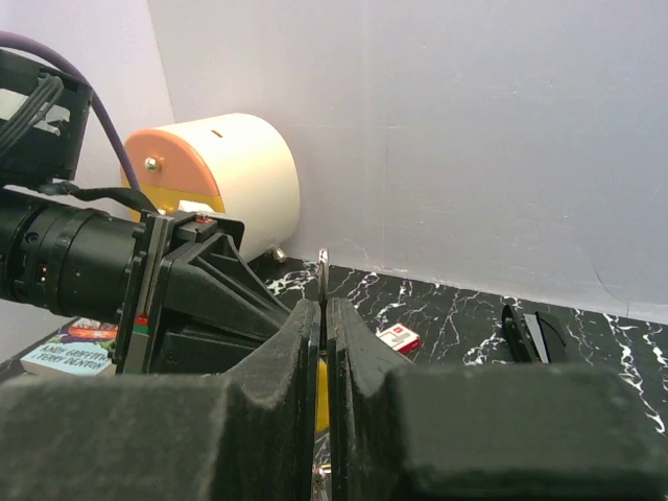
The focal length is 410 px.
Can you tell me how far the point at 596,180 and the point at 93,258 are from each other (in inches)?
21.69

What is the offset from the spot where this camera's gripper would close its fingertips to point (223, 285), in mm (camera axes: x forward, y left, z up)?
(34, 41, 3)

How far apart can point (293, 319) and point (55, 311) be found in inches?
6.10

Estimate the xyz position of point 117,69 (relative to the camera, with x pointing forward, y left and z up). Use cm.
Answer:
(65.1, 34.8, 29.6)

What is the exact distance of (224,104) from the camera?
2.311 ft

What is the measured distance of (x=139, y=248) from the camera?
0.601ft

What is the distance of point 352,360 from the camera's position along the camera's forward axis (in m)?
0.087

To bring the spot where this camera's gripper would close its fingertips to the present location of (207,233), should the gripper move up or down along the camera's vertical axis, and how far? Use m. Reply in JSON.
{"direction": "up", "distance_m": 0.029}

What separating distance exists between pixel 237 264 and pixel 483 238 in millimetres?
456

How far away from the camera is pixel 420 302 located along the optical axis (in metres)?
0.598

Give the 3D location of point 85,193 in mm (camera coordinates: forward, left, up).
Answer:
(218, 133, 33)

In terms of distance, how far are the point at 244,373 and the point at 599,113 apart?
553mm

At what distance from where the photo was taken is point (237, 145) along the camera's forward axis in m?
0.578

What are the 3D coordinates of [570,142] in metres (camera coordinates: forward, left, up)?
(0.506, -0.293, 0.139)

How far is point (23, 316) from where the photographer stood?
1.914 ft

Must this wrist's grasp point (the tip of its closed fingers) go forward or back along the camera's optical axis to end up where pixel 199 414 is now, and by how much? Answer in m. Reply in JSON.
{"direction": "back", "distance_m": 0.117}

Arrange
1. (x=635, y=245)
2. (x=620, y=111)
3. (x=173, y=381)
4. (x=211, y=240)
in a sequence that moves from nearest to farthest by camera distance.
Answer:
(x=173, y=381) → (x=211, y=240) → (x=620, y=111) → (x=635, y=245)

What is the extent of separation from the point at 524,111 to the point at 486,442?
0.570 metres

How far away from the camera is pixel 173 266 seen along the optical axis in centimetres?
17.7

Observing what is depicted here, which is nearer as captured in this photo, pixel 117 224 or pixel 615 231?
pixel 117 224

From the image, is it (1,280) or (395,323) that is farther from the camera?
(395,323)

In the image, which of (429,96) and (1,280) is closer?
(1,280)

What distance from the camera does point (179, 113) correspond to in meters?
0.754

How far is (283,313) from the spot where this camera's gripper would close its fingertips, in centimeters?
6.7

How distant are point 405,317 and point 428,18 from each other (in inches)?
15.44

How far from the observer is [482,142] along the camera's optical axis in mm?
551

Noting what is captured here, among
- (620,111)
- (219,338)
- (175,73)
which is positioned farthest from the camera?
(175,73)
